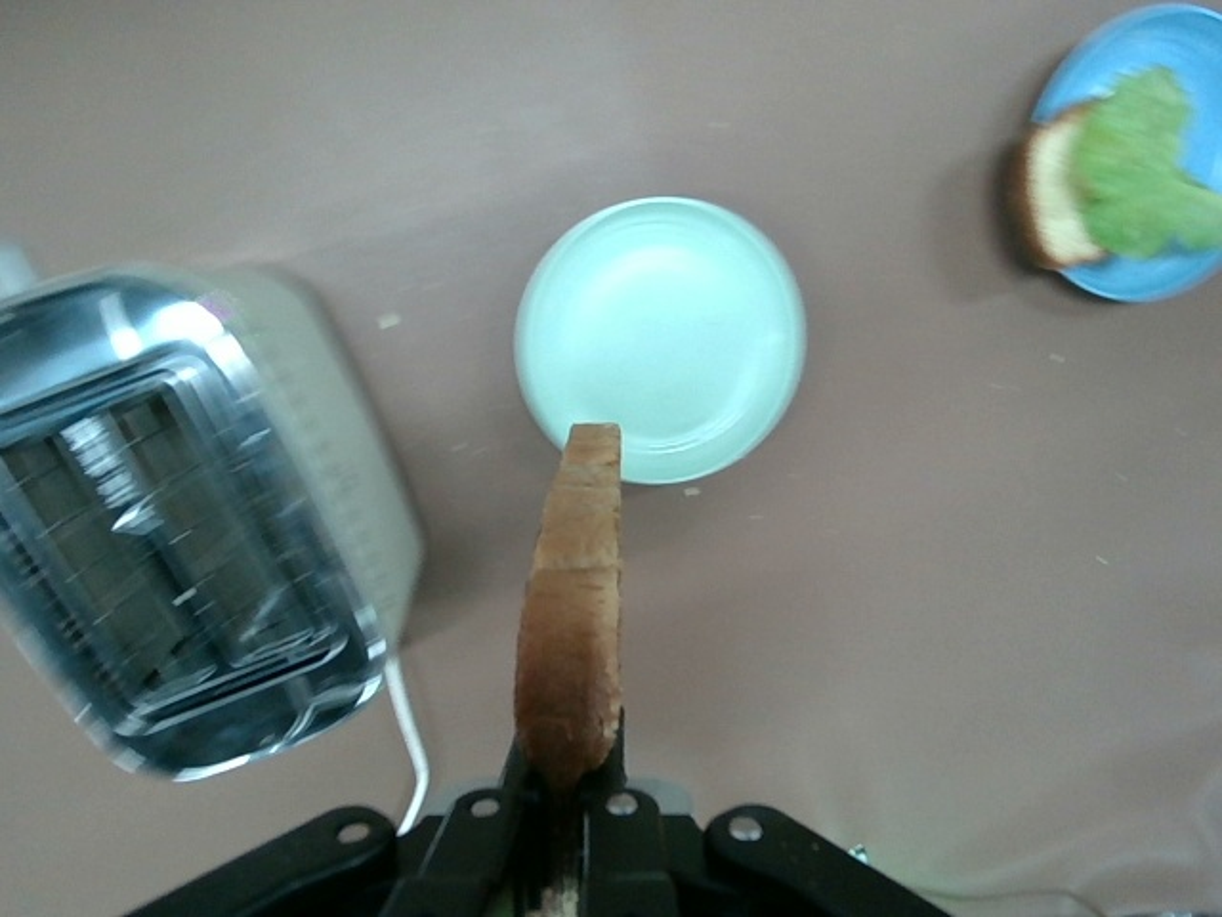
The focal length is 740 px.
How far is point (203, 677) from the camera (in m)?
0.369
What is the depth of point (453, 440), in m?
0.539
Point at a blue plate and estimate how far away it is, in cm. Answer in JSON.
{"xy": [1169, 285], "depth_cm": 56.2}
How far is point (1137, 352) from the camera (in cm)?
59.7
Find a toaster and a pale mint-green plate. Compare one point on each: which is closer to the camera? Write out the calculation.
Toaster: pixel (182, 554), depth ~ 35.5 cm
Pale mint-green plate: pixel (659, 342), depth ~ 53.5 cm
Depths: 35.5 < 53.5
Closer to the camera: toaster
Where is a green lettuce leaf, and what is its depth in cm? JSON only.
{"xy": [1142, 159], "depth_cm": 50.1}
